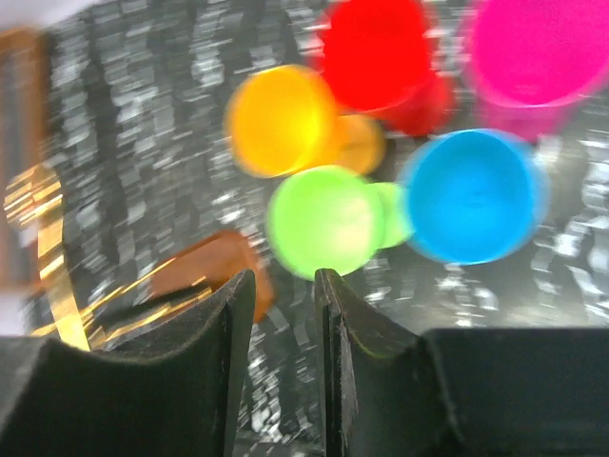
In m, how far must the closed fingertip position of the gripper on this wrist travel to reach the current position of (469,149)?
0.16

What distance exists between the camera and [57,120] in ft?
2.24

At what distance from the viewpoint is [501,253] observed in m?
0.23

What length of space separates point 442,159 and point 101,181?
59.1 cm

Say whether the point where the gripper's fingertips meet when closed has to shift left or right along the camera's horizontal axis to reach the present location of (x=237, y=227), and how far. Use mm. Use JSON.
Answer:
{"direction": "left", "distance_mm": 85}

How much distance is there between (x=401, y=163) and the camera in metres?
0.41

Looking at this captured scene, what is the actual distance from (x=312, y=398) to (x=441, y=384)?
19.28 inches

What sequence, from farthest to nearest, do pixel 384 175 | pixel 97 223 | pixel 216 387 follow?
pixel 97 223
pixel 384 175
pixel 216 387

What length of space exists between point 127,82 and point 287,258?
0.48 m

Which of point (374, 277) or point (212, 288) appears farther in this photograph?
point (212, 288)

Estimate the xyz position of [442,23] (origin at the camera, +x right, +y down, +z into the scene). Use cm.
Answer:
(14.2, -21.5, 38.2)

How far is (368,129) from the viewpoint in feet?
1.39

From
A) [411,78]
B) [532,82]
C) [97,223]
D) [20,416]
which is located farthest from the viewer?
[97,223]

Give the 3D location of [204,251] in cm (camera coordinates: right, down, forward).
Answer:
(-14.4, 2.8, 53.5)

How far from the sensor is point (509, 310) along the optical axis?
14.76 inches

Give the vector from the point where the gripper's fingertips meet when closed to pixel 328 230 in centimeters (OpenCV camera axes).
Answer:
(2.6, -1.8, 13.1)

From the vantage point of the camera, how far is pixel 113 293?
64.5 centimetres

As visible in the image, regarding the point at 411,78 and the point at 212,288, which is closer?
the point at 411,78

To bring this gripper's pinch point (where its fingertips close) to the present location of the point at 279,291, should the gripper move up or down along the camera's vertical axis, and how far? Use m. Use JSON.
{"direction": "down", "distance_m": 0.062}

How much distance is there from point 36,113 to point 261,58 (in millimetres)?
500

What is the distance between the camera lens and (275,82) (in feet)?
0.96

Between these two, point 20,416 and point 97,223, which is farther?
point 97,223

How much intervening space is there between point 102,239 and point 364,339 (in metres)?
0.68

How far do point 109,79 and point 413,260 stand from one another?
0.56m

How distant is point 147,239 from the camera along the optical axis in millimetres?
598

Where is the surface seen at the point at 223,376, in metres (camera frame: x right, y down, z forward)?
(-0.020, 0.035, 0.090)

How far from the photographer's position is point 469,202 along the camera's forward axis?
25.3 cm
